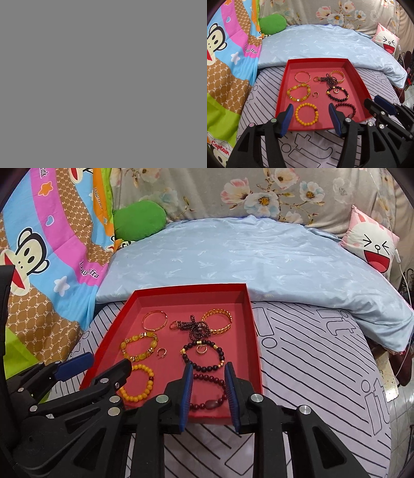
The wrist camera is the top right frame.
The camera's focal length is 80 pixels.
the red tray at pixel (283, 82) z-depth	22.1 cm
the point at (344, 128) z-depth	6.4 cm
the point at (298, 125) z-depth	17.7 cm
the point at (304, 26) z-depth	74.2 cm
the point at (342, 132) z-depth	6.0 cm
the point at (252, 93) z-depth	23.7 cm
